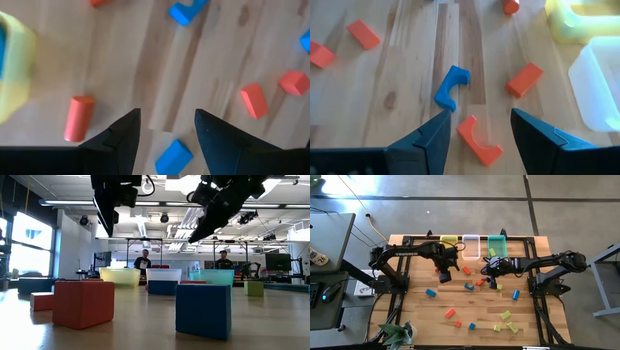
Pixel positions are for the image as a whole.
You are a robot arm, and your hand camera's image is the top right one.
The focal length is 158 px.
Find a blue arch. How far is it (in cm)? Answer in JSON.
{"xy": [445, 88], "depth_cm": 22.9}
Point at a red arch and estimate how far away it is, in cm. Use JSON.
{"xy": [471, 142], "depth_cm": 19.8}
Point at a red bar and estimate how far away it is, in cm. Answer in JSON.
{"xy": [524, 79], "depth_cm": 25.3}
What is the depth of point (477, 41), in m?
0.303
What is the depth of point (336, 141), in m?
0.222
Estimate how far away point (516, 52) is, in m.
0.294
